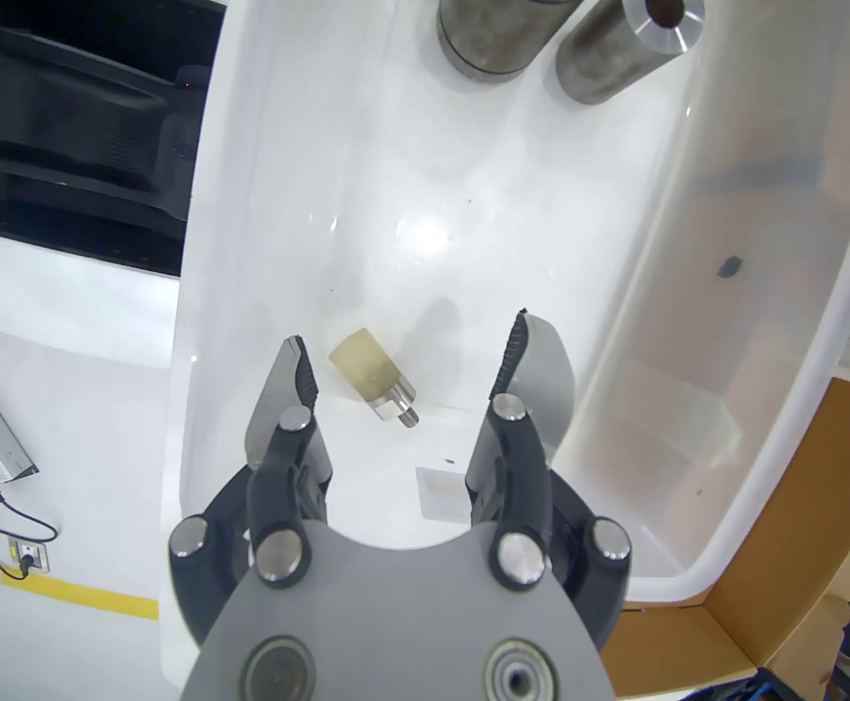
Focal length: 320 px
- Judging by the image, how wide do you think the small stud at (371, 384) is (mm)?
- Around 26mm, I'd say.
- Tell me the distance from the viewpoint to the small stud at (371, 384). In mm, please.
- Around 180mm.
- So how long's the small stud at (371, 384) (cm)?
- It's 6.8cm long.
